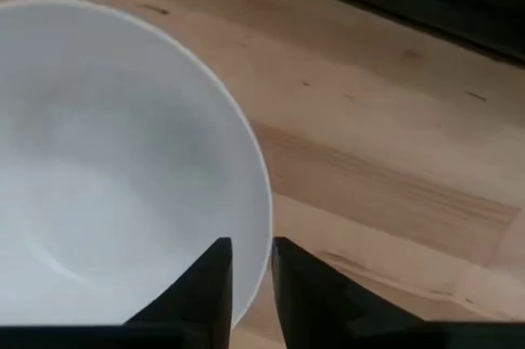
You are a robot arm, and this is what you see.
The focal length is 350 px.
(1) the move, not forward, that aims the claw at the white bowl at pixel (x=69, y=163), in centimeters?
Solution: Approximately 9.4cm left and 0.3cm up.
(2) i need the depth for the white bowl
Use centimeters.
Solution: The depth is 19.2cm.
